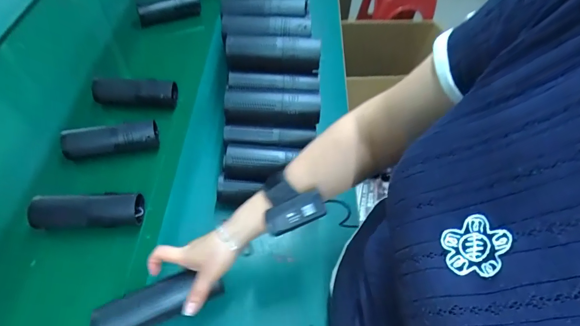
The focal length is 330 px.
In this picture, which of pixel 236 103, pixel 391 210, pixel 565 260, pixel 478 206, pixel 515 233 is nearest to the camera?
pixel 565 260

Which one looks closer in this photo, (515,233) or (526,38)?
(515,233)

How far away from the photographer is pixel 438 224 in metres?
0.21

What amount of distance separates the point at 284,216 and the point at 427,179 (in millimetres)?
185

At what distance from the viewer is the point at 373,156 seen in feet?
1.33

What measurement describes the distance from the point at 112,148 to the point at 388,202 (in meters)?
0.56

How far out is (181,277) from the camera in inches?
17.82

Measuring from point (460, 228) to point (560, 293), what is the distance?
0.06 metres

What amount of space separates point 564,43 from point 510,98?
38 millimetres

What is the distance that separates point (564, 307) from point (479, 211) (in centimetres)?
6.1

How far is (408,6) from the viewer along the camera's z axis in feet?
7.07

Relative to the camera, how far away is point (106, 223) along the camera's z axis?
562 millimetres

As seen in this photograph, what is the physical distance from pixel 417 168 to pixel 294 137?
0.37m

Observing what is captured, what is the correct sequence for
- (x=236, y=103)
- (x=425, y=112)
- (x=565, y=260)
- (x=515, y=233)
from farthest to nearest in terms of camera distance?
(x=236, y=103)
(x=425, y=112)
(x=515, y=233)
(x=565, y=260)

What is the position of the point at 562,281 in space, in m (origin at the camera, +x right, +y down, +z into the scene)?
(0.124, 0.054, 0.152)

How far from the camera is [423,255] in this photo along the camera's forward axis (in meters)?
0.21

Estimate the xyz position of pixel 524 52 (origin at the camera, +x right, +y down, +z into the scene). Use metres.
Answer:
(0.145, -0.068, 0.207)

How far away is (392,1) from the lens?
2.05 meters

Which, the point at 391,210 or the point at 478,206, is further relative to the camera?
the point at 391,210

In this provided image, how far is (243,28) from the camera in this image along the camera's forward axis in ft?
2.05

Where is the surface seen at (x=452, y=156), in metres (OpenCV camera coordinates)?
(0.106, -0.004, 0.217)

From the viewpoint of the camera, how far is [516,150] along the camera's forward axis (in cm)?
18.8

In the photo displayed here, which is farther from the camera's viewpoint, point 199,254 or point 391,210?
point 199,254
